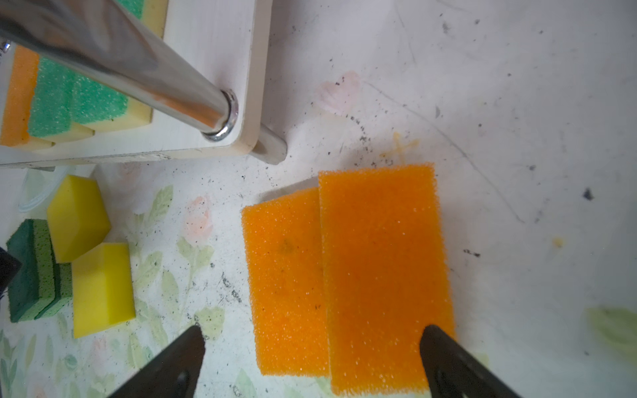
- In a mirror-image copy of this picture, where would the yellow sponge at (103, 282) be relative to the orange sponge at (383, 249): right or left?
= right
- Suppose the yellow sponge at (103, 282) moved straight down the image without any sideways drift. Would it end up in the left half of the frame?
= yes
